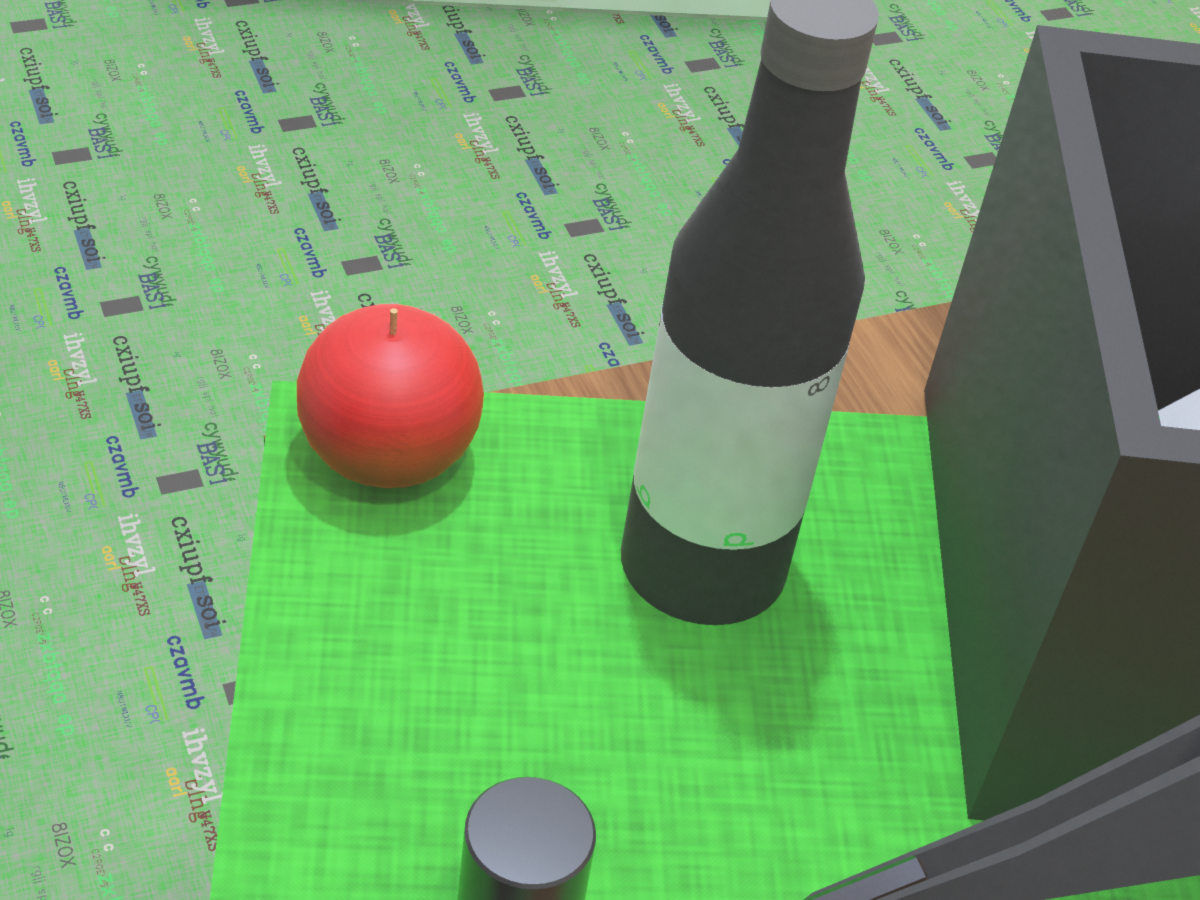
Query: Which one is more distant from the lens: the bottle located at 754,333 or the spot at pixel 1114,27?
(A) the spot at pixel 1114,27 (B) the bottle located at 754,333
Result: (A) the spot at pixel 1114,27
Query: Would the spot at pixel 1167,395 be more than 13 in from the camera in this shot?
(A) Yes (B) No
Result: (A) Yes
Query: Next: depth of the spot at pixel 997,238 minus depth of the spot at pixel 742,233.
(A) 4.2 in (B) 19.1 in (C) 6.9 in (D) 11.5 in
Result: (A) 4.2 in
